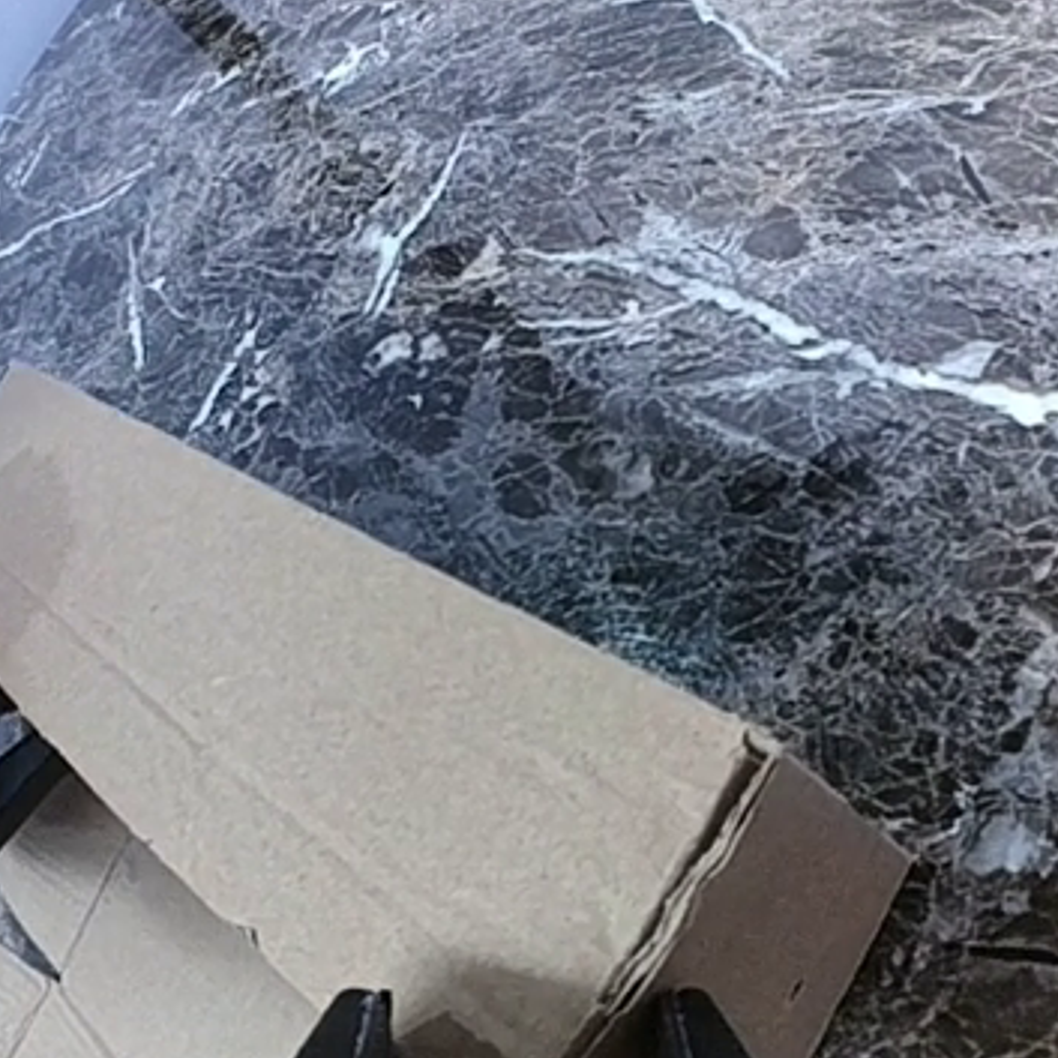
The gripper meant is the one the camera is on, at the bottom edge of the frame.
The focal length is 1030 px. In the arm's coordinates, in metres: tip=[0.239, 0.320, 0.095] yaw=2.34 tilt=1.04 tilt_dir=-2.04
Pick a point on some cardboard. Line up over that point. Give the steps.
Cardboard: at (451, 810)
Spot straight below the gripper: (523, 1037)
Offset right in the image: about -0.004 m
Offset up in the image: about 0.023 m
Image right, in the arm's axes = (cos(yaw), sin(yaw)) = (cos(2.34), sin(2.34)) = (-0.696, 0.718)
Image up, in the arm's axes = (-sin(yaw), cos(yaw)) = (-0.718, -0.696)
Move = offset right * image right + offset up * image up = -0.004 * (-0.696, 0.718) + 0.023 * (-0.718, -0.696) = (-0.014, -0.019) m
Goal = tip + move = (0.239, 0.320) + (-0.014, -0.019) = (0.225, 0.301) m
Distance to move = sqrt((-0.014)^2 + (-0.019)^2) = 0.024 m
Lined up before the move (within 0.02 m)? 0.024 >= 0.02, so no
